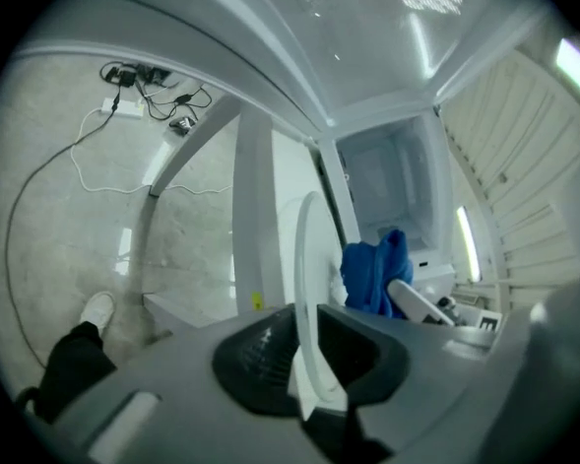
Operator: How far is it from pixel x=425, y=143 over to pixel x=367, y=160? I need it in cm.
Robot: 25.6
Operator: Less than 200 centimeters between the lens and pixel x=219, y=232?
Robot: yes
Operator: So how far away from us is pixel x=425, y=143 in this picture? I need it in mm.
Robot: 191
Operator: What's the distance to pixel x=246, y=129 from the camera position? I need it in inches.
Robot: 7.1
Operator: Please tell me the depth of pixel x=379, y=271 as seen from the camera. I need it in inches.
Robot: 5.8
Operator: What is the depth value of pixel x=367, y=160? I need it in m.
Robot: 0.436
